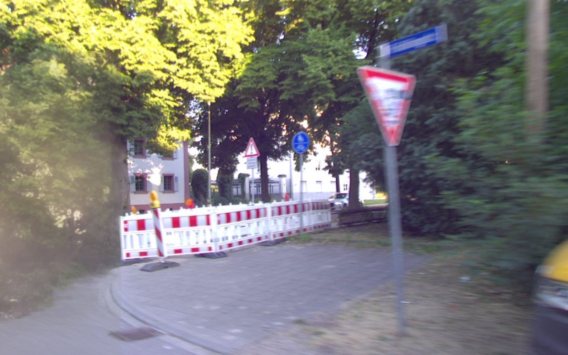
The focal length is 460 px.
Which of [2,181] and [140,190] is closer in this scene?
[2,181]

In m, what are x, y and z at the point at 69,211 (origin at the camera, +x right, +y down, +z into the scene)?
(-16.00, 2.44, 33.06)

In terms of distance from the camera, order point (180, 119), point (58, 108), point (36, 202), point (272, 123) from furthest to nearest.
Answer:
point (272, 123) > point (36, 202) > point (180, 119) > point (58, 108)

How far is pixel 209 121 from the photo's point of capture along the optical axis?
32.0 metres

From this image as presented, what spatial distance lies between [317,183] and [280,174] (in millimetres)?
6466

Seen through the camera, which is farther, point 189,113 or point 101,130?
point 189,113

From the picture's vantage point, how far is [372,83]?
4.50 meters

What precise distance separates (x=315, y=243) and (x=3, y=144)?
87.5ft

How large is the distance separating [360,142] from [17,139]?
2693 centimetres

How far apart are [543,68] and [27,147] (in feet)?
120

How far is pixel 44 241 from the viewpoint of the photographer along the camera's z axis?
1611cm

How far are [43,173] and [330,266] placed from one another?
96.0 ft

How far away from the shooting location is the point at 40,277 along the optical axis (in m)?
8.77

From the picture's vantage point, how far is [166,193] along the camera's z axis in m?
40.7

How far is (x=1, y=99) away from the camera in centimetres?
1835

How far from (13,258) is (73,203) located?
23.5 m

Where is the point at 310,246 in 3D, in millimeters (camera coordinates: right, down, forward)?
(672, 1715, 11629)

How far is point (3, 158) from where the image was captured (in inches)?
1165

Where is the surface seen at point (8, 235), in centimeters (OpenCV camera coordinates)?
(-956, 195, 1513)

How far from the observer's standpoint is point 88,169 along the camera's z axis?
3459 cm

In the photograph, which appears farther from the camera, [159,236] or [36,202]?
[36,202]

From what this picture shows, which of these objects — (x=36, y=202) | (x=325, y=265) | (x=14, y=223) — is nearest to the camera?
(x=325, y=265)

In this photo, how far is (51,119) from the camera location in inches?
874
